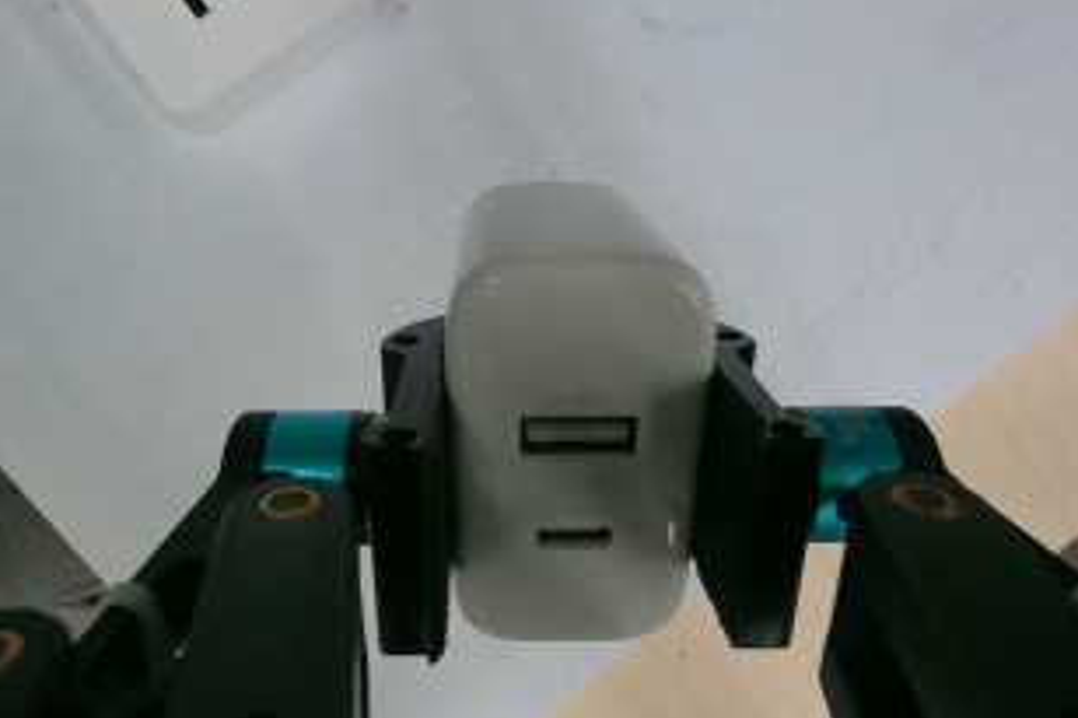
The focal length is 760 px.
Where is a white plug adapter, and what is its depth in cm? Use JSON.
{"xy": [582, 323], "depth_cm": 9.0}
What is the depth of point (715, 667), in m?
0.362
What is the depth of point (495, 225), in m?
0.104
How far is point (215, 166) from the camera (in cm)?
28.4
